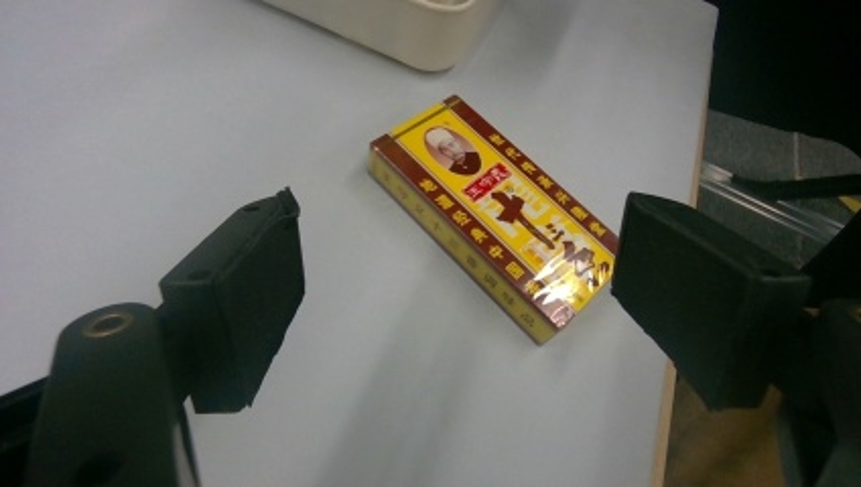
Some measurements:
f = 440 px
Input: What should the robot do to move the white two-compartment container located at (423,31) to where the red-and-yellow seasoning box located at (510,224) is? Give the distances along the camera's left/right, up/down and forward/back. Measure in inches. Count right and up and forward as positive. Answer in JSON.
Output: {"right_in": 1.6, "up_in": -4.2, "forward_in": -1.7}
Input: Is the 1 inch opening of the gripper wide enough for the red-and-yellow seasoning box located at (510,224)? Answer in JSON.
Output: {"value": false}
